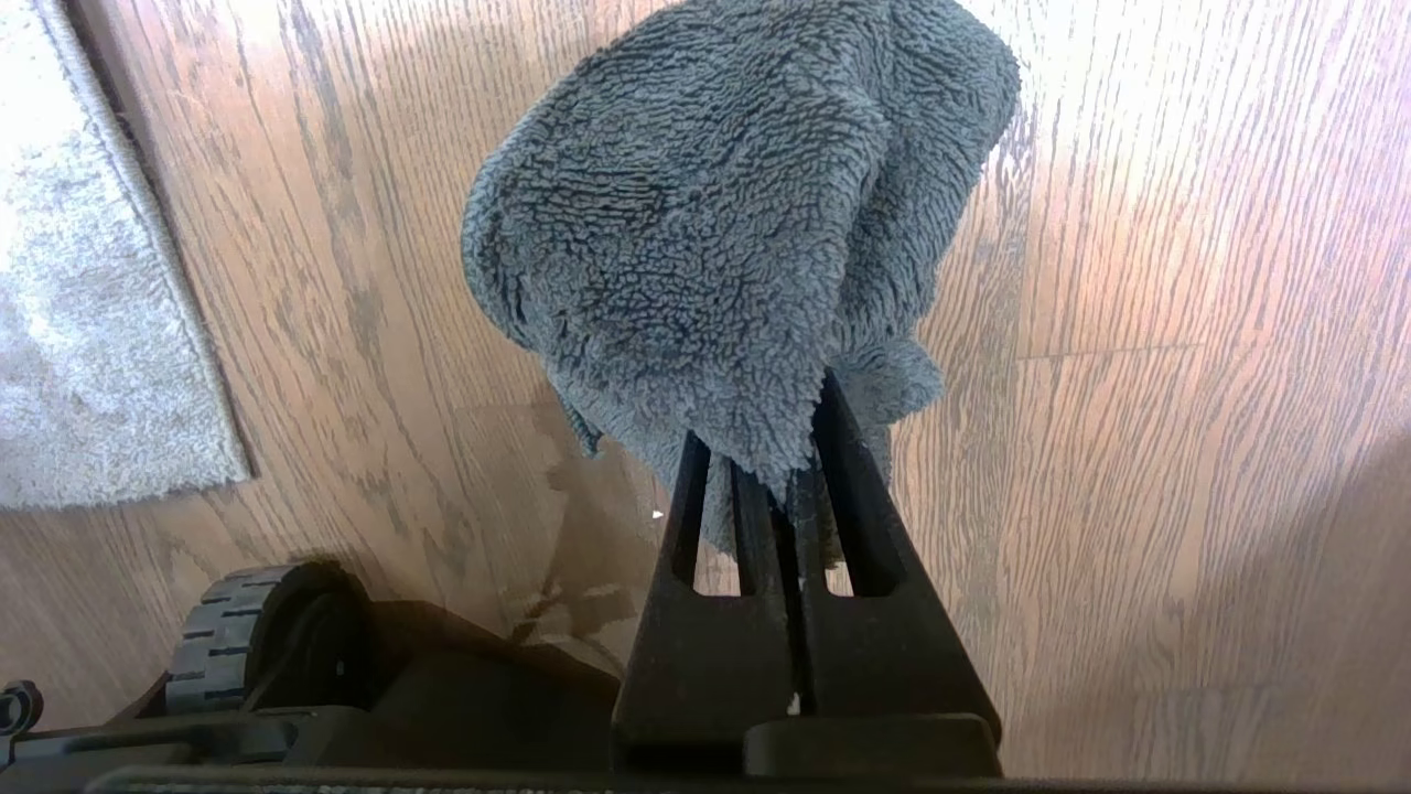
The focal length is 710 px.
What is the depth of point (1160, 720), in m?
0.593
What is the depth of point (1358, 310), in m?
0.462
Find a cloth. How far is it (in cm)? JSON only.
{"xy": [115, 415], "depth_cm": 45.9}
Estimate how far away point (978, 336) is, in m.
0.458
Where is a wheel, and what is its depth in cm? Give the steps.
Location: (277, 637)
Opposite edges: (180, 641), (370, 631)
Size in pixels = √((370 − 180)² + (641 − 631)²) = 190 px
Real size ≈ 13.3 cm
Depth = focal length × real size ÷ size in pixels = 710 × 13.3 ÷ 190 = 49.7 cm
